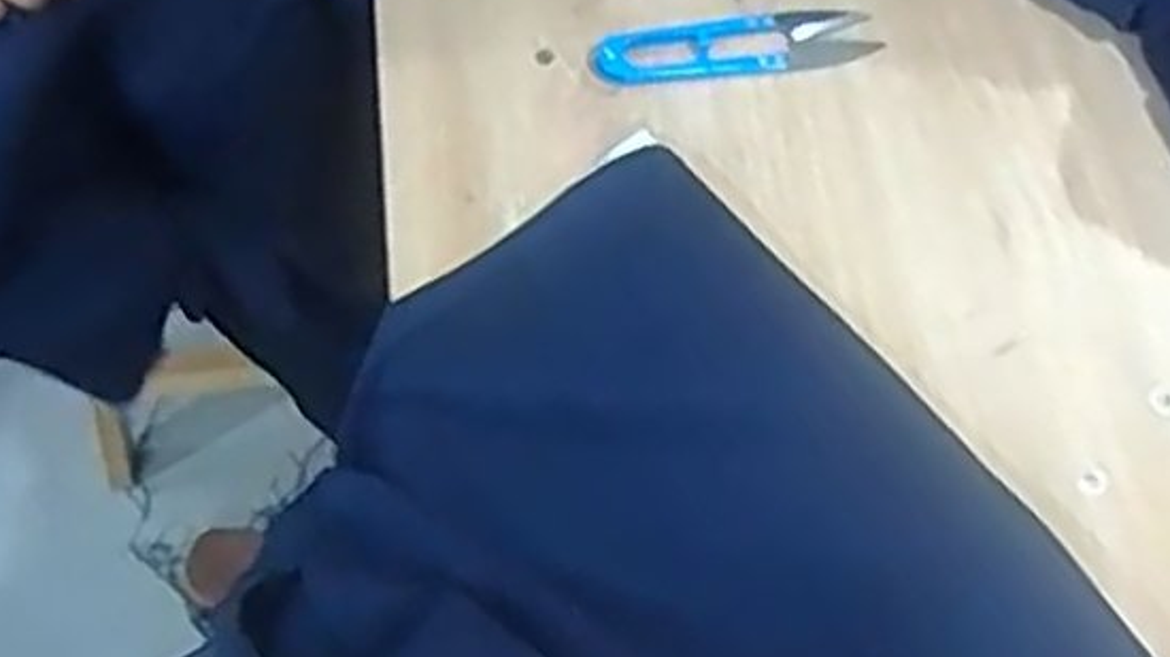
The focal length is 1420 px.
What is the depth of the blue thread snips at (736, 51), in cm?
61.5
